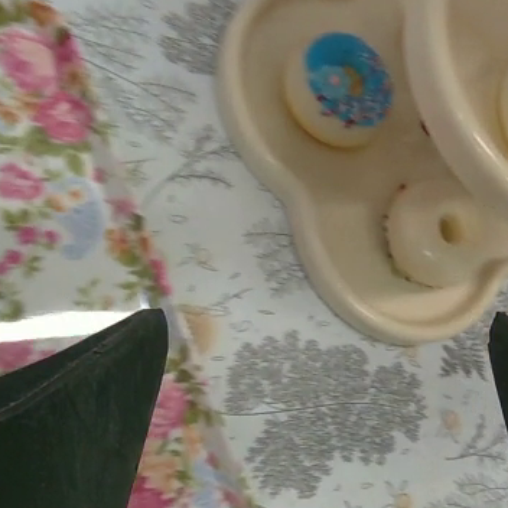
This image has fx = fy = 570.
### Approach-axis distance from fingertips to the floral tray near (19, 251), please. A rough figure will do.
8 centimeters

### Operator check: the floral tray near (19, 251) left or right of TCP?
Left

